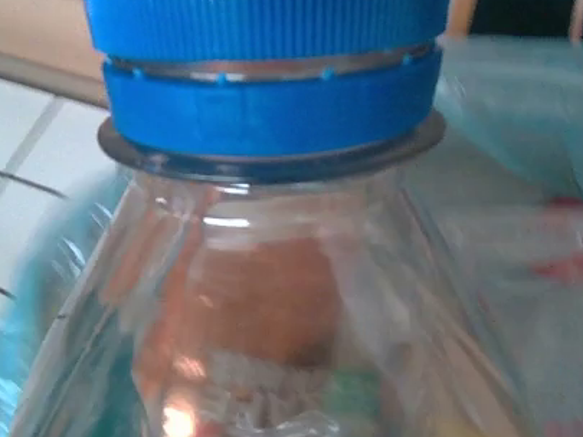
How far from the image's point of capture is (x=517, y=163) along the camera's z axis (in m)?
0.20

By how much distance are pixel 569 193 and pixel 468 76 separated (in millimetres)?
58

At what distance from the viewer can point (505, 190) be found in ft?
0.68

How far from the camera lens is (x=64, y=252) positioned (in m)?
0.16

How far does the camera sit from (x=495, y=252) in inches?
8.47

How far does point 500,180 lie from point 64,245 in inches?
5.75

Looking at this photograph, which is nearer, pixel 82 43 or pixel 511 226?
pixel 511 226

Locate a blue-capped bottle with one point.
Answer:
[275, 373]

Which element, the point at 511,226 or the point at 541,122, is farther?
the point at 511,226

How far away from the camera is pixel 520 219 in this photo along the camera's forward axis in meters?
0.21

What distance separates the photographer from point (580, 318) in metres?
0.22

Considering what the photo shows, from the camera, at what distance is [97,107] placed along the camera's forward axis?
0.56 meters

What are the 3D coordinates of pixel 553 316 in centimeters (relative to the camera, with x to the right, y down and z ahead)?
(9.9, 3.8, 21.9)

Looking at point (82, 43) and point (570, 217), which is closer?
point (570, 217)

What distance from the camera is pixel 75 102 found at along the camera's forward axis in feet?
1.83

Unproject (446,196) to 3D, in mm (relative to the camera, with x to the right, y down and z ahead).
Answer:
(56, -8, 212)

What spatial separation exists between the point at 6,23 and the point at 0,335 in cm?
52.6

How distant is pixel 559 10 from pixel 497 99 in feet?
0.66
